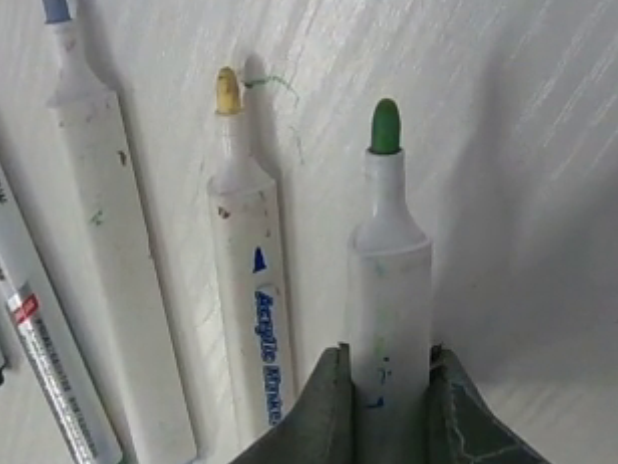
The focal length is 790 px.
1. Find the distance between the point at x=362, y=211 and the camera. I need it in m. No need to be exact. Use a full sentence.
The distance between the lens and the point at x=362, y=211 is 0.14 m.
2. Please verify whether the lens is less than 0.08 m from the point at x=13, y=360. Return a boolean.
false
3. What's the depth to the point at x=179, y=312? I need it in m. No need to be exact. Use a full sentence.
The range from the camera to the point at x=179, y=312 is 0.17 m.
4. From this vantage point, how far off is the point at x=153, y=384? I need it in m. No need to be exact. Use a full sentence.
The point at x=153, y=384 sits 0.17 m from the camera.
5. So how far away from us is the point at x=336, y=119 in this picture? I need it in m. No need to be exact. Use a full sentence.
The camera sees the point at x=336, y=119 at a depth of 0.14 m.
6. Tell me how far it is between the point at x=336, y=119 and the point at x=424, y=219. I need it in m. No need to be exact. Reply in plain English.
Straight-line distance, the point at x=336, y=119 to the point at x=424, y=219: 0.02 m.
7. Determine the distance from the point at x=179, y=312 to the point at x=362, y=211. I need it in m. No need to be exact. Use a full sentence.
distance from the point at x=179, y=312 to the point at x=362, y=211 is roughly 0.05 m
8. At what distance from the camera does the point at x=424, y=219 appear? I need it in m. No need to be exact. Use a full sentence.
The distance between the lens and the point at x=424, y=219 is 0.14 m.
